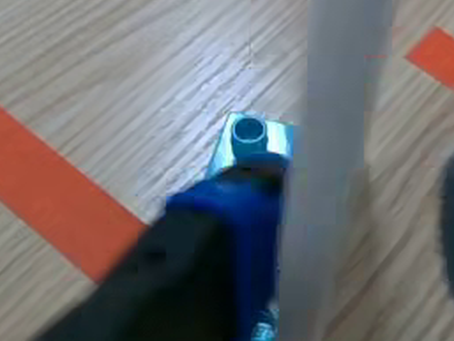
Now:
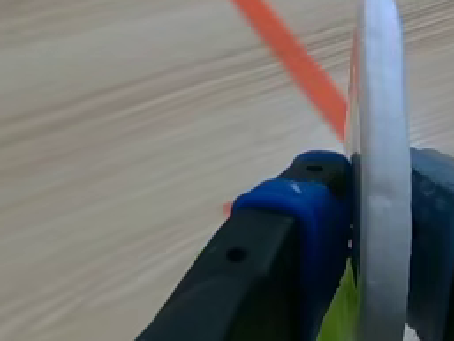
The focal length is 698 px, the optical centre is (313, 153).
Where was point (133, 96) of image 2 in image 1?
out of view
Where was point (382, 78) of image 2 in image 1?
moved
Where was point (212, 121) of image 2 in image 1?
out of view
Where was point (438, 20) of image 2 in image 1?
out of view
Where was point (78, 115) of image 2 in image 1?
out of view
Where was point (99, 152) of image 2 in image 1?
out of view
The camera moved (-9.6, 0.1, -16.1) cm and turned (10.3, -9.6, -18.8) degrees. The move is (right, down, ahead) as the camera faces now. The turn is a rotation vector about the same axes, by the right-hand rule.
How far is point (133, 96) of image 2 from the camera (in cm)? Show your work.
Match in image 1: out of view, so can't triangulate
Depth ≈ 37.8 cm
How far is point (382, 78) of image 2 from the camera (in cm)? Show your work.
Match in image 1: it moved, so can't triangulate
Depth ≈ 13.0 cm
